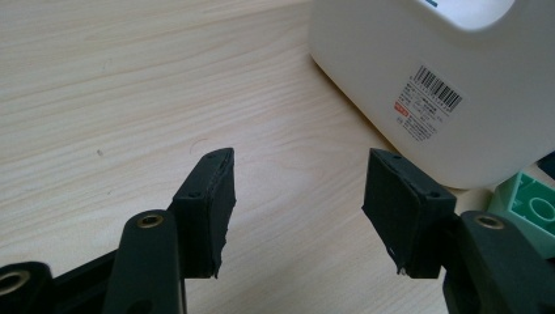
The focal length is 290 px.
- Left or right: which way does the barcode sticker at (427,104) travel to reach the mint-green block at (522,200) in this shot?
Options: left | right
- right
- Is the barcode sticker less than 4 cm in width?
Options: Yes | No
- Yes
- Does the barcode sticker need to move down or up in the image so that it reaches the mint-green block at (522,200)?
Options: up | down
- down
